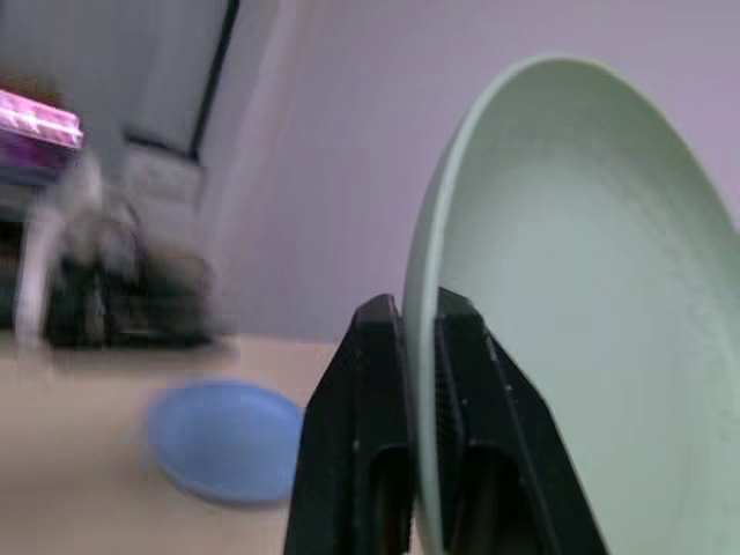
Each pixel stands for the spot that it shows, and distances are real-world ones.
[request] Give me the direct distance from pixel <697, 220> to pixel <454, 305>. Use a full sentence.
[reply] From pixel <697, 220> to pixel <454, 305> it is 6.0 in.
[request] i need the depth for pixel <616, 182>
Use a full sentence.
[reply] Pixel <616, 182> appears at a camera distance of 6.4 in.
[request] Straight-line distance, pixel <646, 172> to pixel <616, 182>? Use a full sentence.
[reply] Measured point to point, pixel <646, 172> and pixel <616, 182> are 0.6 in apart.
[request] I'm trying to tell which is farther from the camera, pixel <663, 290> or pixel <454, 305>. Use a full sentence.
[reply] Checking pixel <663, 290> against pixel <454, 305>, the farther from the camera turns out to be pixel <663, 290>.
[request] Distance of pixel <697, 220> from camera < 3.5 in?
[reply] No
[request] Guess how far pixel <646, 172> is from the lens. Use a full sentence.
[reply] Pixel <646, 172> is at a depth of 6.6 in.
[request] Depth of pixel <695, 269> from the viewer? Use a full sentence.
[reply] The picture puts pixel <695, 269> at a depth of 7.1 in.
[request] Give me the direct distance from pixel <663, 290> to pixel <695, 157>. Use a full sentence.
[reply] A straight line from pixel <663, 290> to pixel <695, 157> would be 2.0 in long.
